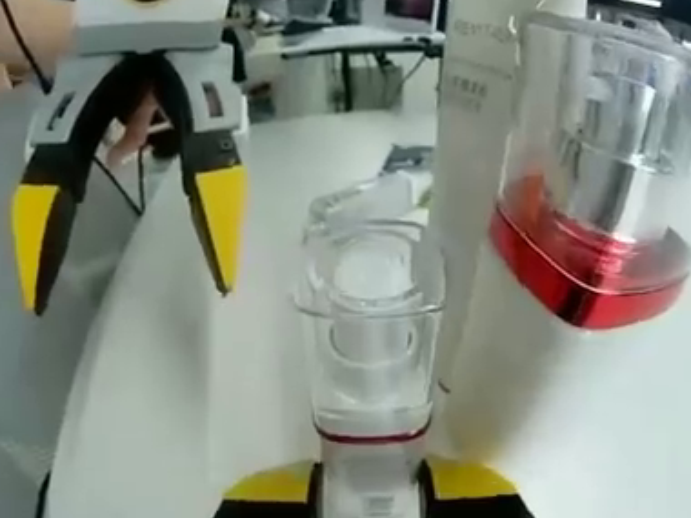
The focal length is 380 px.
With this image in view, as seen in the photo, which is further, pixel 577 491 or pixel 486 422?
pixel 577 491

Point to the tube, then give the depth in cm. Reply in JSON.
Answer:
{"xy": [497, 57], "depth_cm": 8.2}

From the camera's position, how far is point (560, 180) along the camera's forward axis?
6.2 cm

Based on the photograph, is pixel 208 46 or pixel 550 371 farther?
pixel 208 46

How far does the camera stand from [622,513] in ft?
0.363

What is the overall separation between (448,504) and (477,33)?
121 mm

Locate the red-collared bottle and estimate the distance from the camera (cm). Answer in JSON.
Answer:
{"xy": [597, 193], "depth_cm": 5.4}

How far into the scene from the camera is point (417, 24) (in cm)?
57.8

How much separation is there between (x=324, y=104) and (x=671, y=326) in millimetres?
1799

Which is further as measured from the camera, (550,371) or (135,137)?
(135,137)

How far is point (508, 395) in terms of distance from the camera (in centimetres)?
7.6

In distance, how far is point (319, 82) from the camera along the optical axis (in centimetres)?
172.3

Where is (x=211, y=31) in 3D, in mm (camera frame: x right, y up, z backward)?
(-66, 112, -158)

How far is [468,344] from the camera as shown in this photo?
93 millimetres

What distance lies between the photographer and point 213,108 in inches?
6.22

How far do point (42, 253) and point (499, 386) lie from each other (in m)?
0.150

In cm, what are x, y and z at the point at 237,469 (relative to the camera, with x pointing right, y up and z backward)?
(-5.1, -9.4, -15.2)

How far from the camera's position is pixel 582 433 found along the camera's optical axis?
0.489ft

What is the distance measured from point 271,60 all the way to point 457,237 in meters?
1.808
